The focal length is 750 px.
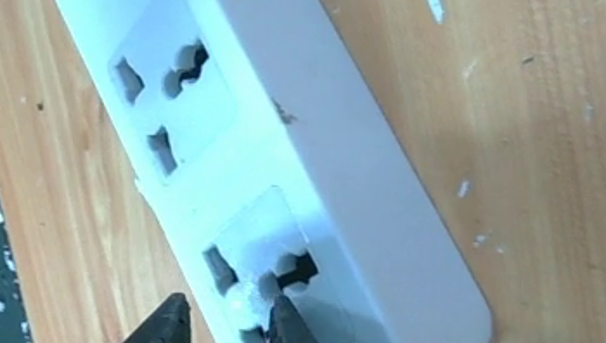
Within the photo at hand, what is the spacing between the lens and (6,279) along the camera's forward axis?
30.5cm

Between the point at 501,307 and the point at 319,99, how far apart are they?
0.184 feet

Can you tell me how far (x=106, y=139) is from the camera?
0.236 meters

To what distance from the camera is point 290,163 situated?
0.143 meters

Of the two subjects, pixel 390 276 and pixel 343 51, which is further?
pixel 343 51

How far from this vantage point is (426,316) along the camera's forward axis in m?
0.143

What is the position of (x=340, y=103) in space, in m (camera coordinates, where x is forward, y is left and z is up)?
(0.156, -0.007, 0.014)

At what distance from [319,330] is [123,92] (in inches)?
2.89

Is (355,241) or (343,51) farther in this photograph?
(343,51)

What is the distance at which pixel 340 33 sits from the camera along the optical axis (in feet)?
0.553

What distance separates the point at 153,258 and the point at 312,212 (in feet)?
0.341

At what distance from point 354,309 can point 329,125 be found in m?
0.037

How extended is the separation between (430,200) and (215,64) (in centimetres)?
5.3

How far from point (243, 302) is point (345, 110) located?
0.046 metres

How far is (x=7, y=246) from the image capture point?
300mm

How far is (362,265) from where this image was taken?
0.455 ft

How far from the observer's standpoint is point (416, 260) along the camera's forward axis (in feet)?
0.486

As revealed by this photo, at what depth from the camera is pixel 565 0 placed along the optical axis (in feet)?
0.442

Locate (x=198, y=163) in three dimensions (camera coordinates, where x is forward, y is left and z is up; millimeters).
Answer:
(161, 23, 2)

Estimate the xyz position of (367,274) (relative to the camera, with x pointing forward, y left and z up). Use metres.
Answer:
(0.138, -0.012, -0.019)
